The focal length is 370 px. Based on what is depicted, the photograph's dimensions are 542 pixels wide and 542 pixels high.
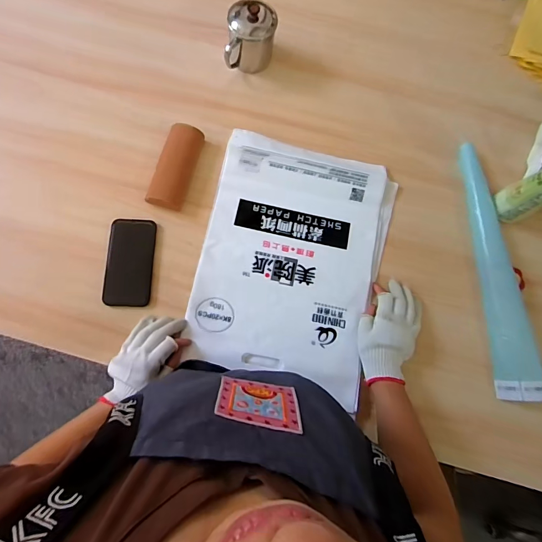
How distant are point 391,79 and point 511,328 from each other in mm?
526

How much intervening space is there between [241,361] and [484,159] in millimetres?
580

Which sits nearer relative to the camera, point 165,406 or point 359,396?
point 165,406

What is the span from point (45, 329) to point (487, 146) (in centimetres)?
85.4

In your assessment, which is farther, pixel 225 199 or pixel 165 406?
pixel 225 199

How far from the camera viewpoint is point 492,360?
65.0 centimetres

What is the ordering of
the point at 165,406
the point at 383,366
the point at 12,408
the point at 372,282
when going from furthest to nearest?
the point at 12,408 > the point at 372,282 > the point at 383,366 > the point at 165,406

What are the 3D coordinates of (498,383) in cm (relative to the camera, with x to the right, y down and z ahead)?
(37.4, 18.4, 64.1)

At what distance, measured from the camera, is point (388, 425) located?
0.559 m

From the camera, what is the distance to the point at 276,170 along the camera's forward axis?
0.676 metres

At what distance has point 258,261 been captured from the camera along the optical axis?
0.649m

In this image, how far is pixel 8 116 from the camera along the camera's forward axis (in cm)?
66.9

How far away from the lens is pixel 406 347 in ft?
2.001

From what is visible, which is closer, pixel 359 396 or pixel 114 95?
pixel 359 396

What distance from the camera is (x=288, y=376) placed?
0.444 meters

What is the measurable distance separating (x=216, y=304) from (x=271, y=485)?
0.375 metres

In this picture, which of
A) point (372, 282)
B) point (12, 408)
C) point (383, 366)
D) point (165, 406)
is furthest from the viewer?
point (12, 408)

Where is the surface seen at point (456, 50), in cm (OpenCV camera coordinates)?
(37.9, -45.0, 75.8)

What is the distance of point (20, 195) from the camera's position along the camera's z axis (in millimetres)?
650

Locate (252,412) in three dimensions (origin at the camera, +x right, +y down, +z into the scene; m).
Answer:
(-0.018, 0.131, 0.352)

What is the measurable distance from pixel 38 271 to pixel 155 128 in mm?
333

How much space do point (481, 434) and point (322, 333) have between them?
0.313 metres

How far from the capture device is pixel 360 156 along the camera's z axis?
2.360ft
